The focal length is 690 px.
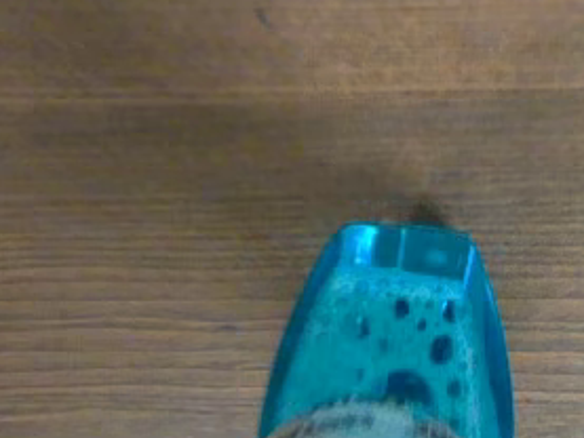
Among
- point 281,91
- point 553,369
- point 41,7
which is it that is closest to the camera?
point 553,369

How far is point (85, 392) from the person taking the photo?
254mm

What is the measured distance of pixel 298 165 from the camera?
0.774 ft

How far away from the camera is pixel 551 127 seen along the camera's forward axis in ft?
0.71

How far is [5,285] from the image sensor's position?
0.26m

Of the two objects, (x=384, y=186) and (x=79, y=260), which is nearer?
(x=384, y=186)

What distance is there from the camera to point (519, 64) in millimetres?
219

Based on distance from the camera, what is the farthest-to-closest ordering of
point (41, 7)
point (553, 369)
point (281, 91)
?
point (41, 7) > point (281, 91) > point (553, 369)

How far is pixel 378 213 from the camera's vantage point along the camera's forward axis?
22.9cm

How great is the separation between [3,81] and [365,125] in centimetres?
12.5

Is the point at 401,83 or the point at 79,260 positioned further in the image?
the point at 79,260

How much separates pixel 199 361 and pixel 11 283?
2.79 inches

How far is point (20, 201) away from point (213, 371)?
0.09 m

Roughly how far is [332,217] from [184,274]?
0.05m

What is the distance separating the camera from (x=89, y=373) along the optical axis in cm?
25.3

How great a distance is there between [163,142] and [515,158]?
0.388 feet

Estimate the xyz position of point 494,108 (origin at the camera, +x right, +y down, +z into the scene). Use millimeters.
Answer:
(66, -37, 220)

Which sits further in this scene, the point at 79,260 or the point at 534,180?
the point at 79,260

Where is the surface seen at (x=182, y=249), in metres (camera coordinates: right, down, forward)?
(-0.036, 0.011, 0.245)

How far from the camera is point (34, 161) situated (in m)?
0.26

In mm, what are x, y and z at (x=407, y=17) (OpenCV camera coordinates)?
(39, -66, 228)

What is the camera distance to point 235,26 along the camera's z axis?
0.24 meters

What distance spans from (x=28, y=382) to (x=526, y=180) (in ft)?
0.61
